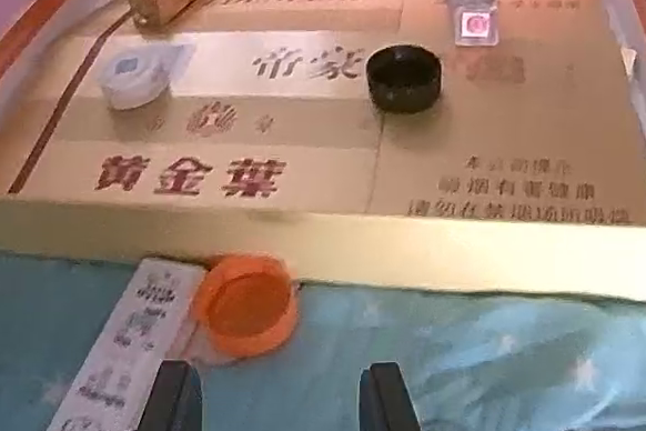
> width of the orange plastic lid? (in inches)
1.3 in
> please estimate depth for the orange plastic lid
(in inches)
8.1 in
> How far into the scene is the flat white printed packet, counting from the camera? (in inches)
7.7 in
